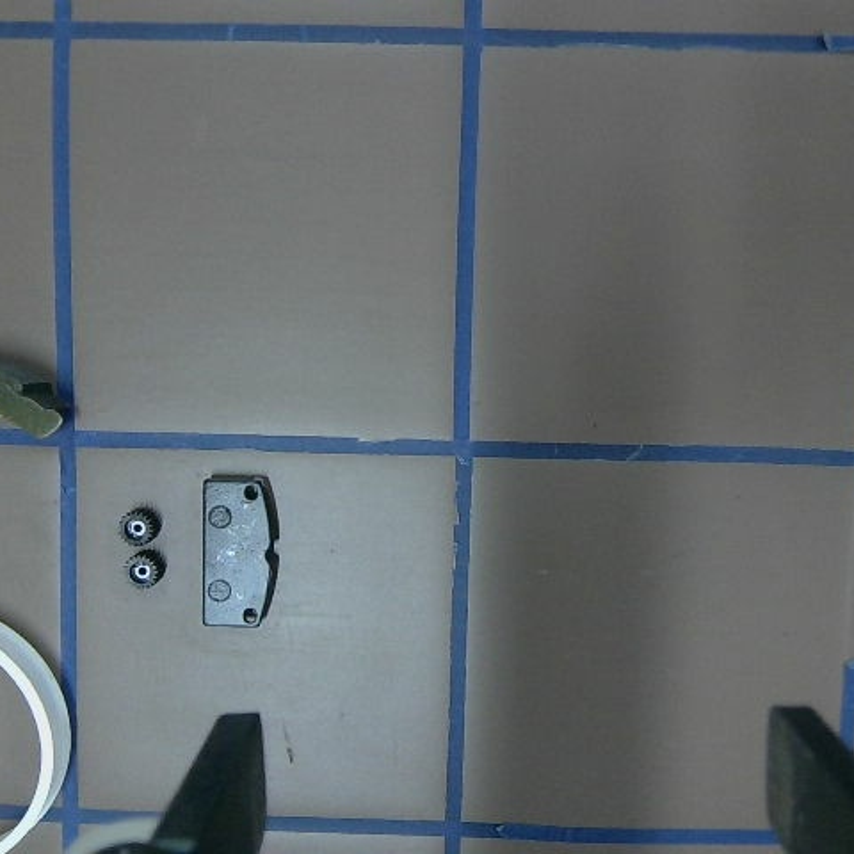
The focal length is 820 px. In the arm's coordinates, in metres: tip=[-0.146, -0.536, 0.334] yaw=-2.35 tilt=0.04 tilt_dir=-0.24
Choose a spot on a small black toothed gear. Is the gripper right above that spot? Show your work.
Small black toothed gear: at (139, 529)
Spot straight below the gripper: (478, 484)
Offset right in the image ≈ -0.205 m
Offset up in the image ≈ -0.025 m
Image right, in the arm's axes = (cos(yaw), sin(yaw)) = (cos(-2.35), sin(-2.35)) = (-0.703, -0.711)
Image up, in the arm's axes = (-sin(yaw), cos(yaw)) = (0.711, -0.703)
Move = offset right × image right + offset up × image up = -0.205 × (-0.703, -0.711) + (-0.025) × (0.711, -0.703) = (0.126, 0.163) m
Goal = tip + move = (-0.146, -0.536) + (0.126, 0.163) = (-0.020, -0.373) m
Distance to move = √(0.126² + 0.163²) = 0.206 m
Lined up (within 0.02 m)? 0.206 ≥ 0.02, so no
